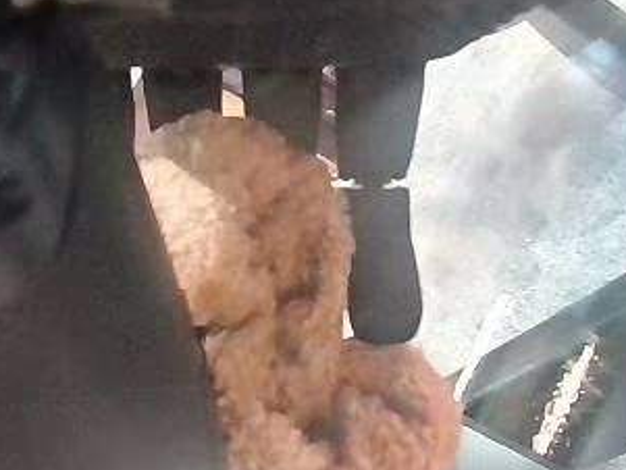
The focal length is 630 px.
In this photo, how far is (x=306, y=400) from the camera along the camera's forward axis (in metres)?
0.10

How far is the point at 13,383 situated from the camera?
64 millimetres

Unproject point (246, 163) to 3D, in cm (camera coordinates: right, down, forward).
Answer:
(-1.0, -1.1, 9.3)

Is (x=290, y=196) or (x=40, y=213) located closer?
(x=40, y=213)

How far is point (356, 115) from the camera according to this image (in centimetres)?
10.8

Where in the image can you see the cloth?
(285, 346)

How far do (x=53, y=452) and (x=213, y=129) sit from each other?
5.2 centimetres

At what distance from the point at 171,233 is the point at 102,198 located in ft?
0.07

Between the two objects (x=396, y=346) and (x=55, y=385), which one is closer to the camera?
(x=55, y=385)

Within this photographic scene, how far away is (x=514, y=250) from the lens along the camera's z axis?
0.42 meters

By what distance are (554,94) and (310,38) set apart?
1.378 feet

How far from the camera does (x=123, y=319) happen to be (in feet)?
0.22

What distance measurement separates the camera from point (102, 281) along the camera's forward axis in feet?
0.21

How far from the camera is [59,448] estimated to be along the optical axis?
69 mm

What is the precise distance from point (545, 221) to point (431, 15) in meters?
0.36

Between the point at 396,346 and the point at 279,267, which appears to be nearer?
the point at 279,267

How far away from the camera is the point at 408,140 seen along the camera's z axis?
0.12 metres

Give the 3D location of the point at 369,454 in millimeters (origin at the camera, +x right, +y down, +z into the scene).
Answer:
(8, 34, 99)
